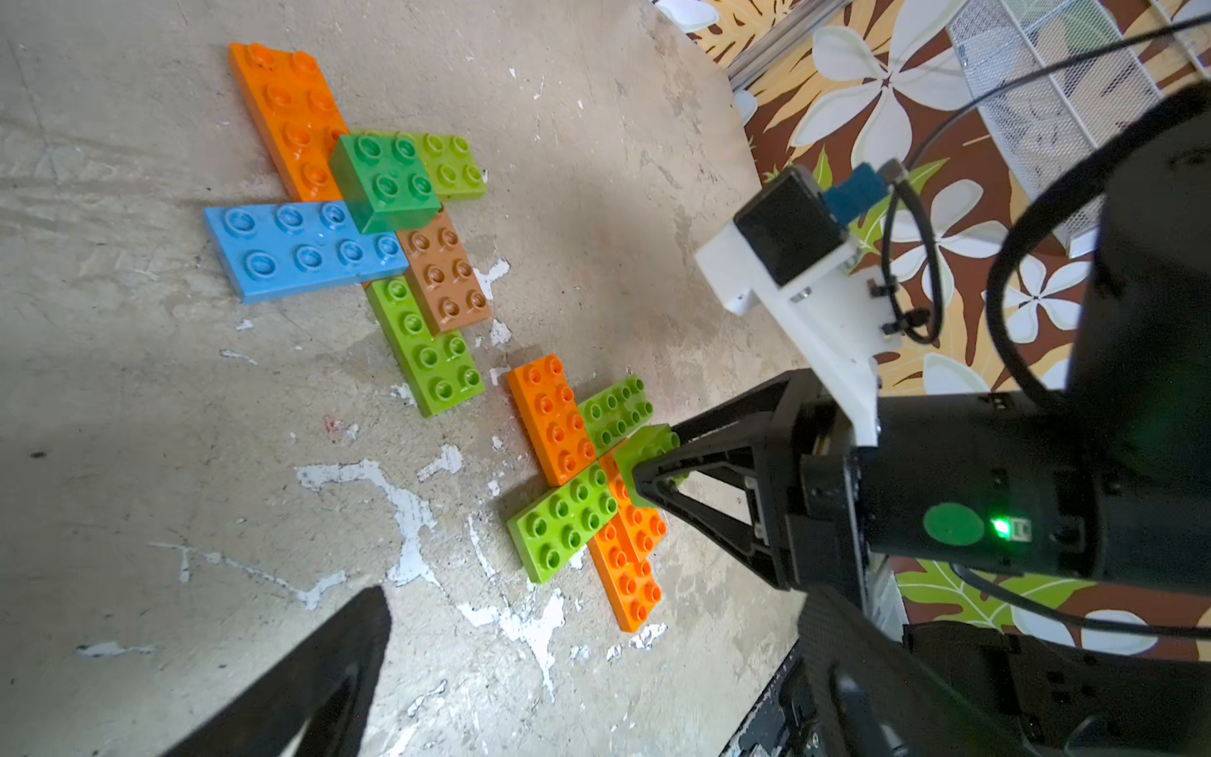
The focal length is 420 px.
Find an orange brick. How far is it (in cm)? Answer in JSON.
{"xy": [284, 88], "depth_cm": 17.5}
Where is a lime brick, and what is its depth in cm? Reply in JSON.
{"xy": [435, 358], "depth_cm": 20.1}
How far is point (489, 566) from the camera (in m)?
0.208
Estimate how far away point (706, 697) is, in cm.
29.1
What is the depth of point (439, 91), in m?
0.261
